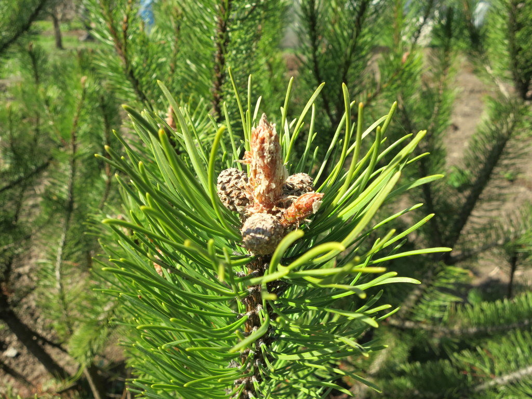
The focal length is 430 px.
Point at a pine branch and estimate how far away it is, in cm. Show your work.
Pixel: (68, 208)
Opposite edges: (68, 332), (83, 76)
Size in the image = sqrt((83 - 68)^2 + (332 - 76)^2) = 256 px
True size: about 28.0 cm
Depth = focal length * true size / size in the image = 430 * 28.0 / 256 = 47.0 cm
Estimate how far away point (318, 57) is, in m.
0.368
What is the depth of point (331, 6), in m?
0.364
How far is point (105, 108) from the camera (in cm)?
50.2
